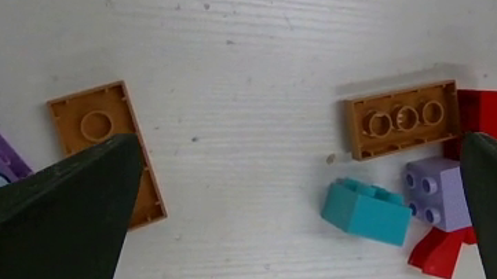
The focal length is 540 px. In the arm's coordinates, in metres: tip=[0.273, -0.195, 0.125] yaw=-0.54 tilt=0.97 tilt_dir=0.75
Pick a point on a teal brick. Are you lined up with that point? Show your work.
Teal brick: at (364, 209)
Spot straight below the gripper: (214, 127)
Gap right in the image: about 0.064 m
Gap up in the image: about -0.039 m
Image right, in the arm's axes = (cos(yaw), sin(yaw)) = (cos(-0.54), sin(-0.54)) = (0.858, -0.514)
Image up, in the arm's axes = (-sin(yaw), cos(yaw)) = (0.514, 0.858)
Move = gap right * image right + gap up * image up = 0.064 * (0.858, -0.514) + (-0.039) * (0.514, 0.858) = (0.035, -0.066) m
New position = tip + move = (0.273, -0.195) + (0.035, -0.066) = (0.308, -0.261) m
Distance to move = sqrt(0.035^2 + (-0.066)^2) = 0.075 m
Lined up (within 0.02 m)? 0.075 >= 0.02, so no
